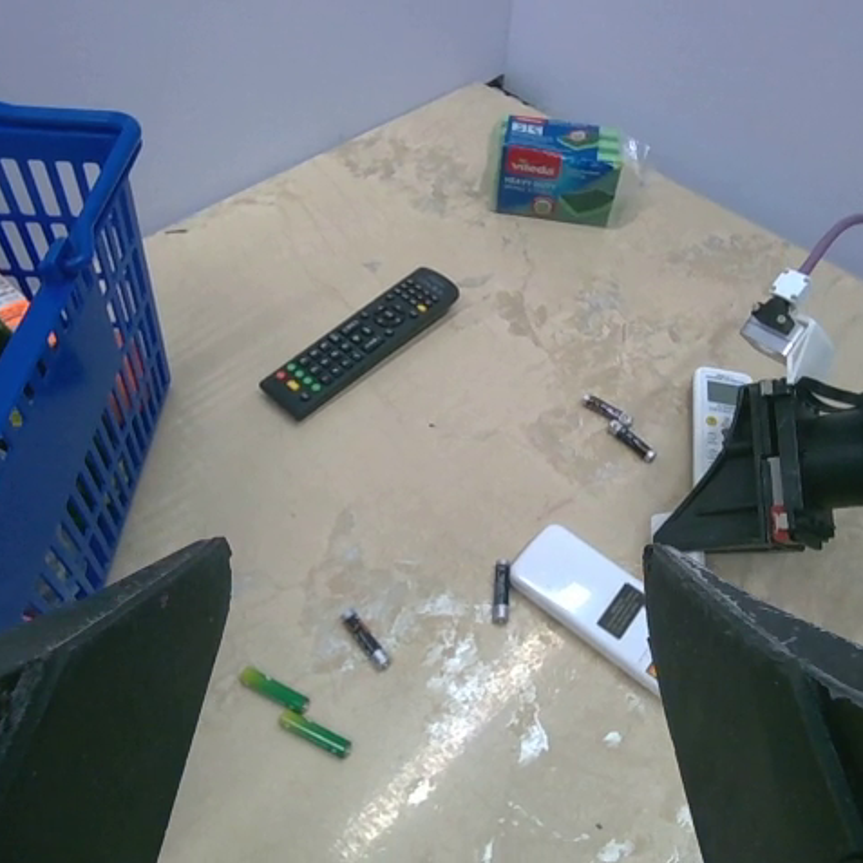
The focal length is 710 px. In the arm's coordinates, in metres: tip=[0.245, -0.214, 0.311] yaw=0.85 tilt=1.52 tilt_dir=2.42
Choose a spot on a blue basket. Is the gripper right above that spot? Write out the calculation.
Blue basket: at (13, 534)
Going straight down, the gripper lands at: (435, 828)
Error right in the image ≈ -0.199 m
Error up in the image ≈ 0.096 m
Image right, in the arm's axes = (cos(yaw), sin(yaw)) = (cos(0.85), sin(0.85)) = (0.660, 0.751)
Image up, in the arm's axes = (-sin(yaw), cos(yaw)) = (-0.751, 0.660)
Move = error right × image right + error up × image up = -0.199 × (0.660, 0.751) + 0.096 × (-0.751, 0.660) = (-0.203, -0.086) m
Target = tip + move = (0.245, -0.214) + (-0.203, -0.086) = (0.042, -0.300) m
Distance to move = √((-0.203)² + (-0.086)²) = 0.220 m
Lined up (within 0.02 m)? 0.220 ≥ 0.02, so no
